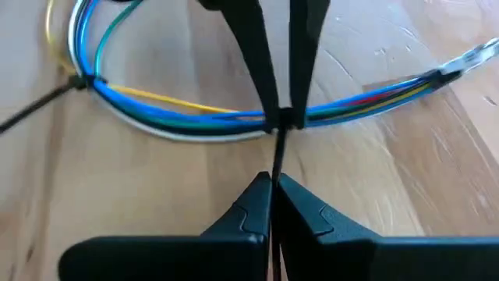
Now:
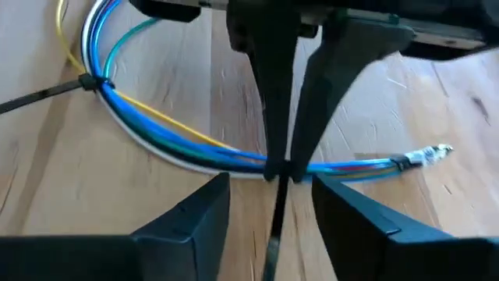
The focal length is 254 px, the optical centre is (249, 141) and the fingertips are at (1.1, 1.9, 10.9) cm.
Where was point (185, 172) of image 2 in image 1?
[186, 145]
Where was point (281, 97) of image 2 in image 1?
[256, 45]
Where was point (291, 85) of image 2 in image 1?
[264, 30]
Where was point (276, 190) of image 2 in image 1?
[274, 143]
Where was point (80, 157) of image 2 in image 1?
[86, 155]
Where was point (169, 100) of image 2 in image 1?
[158, 80]
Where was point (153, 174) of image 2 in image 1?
[153, 153]
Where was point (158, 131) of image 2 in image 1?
[153, 112]
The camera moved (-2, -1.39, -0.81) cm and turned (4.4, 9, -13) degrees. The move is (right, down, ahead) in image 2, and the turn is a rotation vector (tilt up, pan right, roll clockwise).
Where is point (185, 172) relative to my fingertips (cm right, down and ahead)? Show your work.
Match in image 1: (186, 145)
Lens distortion: small
Without the rotation = (186, 145) rotated by (-4.4, -9, 13) degrees = (140, 145)
Disparity in x = 140 - 185 = -45 px
Pixels from centre = 140 - 249 = -109 px
Depth = (focal length · move right - pixels from centre · move ahead) / disparity = (254 · (-2) - (-109) · (-0.81)) / (-45) = (-508 - 88.29) / (-45) = -596.29 / (-45) = 13.3 cm
Right of the camera = (x - centre x) · depth / focal length = (185 - 249) · 13.3 / 254 = -3.4 cm
Down from the camera = (y - centre y) · depth / focal length = (172 - 141) · 13.3 / 254 = 1.6 cm
Offset = (right, down, depth) - fingertips = (-3.4, 1.6, 13.3) - (1.1, 1.9, 10.9) = (-4.5, -0.3, 2.4) cm
Would the fingertips close on that exact spot? no
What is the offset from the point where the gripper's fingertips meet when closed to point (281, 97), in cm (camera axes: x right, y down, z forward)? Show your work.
Match in image 1: (256, 45)
Lens distortion: small
Without the rotation = (256, 45) rotated by (-4.4, -9, 13) degrees = (235, 66)
Disparity in x = 235 - 281 = -46 px
Pixels from centre = 235 - 249 = -14 px
Depth = (focal length · move right - pixels from centre · move ahead) / disparity = (254 · (-2) - (-14) · (-0.81)) / (-46) = (-508 - 11.34) / (-46) = -519.34 / (-46) = 11.3 cm
Right of the camera = (x - centre x) · depth / focal length = (281 - 249) · 11.3 / 254 = 1.4 cm
Down from the camera = (y - centre y) · depth / focal length = (97 - 141) · 11.3 / 254 = -2.0 cm
Offset = (right, down, depth) - fingertips = (1.4, -2.0, 11.3) - (1.1, 1.9, 10.9) = (0.3, -3.9, 0.4) cm
Would the fingertips close on that exact spot? no
